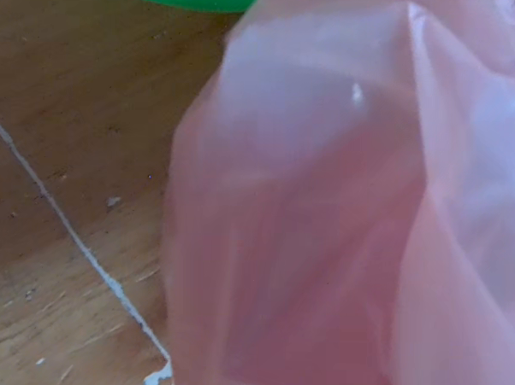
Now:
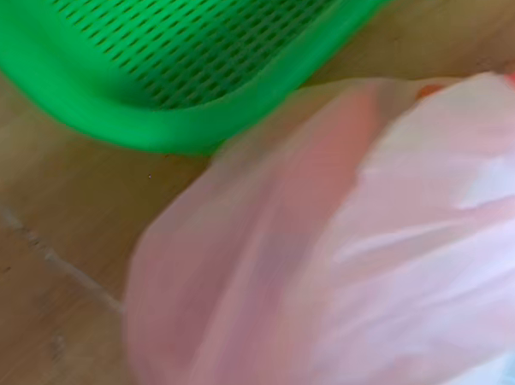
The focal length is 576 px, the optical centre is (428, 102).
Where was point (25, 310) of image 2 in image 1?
out of view
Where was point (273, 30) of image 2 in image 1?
out of view
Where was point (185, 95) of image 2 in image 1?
out of view
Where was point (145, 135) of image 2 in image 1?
out of view
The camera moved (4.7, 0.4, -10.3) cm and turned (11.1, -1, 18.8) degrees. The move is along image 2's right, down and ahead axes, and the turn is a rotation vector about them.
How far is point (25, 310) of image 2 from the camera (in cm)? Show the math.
Same point in image 1: out of view, so can't triangulate
Depth by eye ≈ 27.1 cm
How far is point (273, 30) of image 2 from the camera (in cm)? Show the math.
Same point in image 1: out of view, so can't triangulate
Depth by eye ≈ 36.6 cm
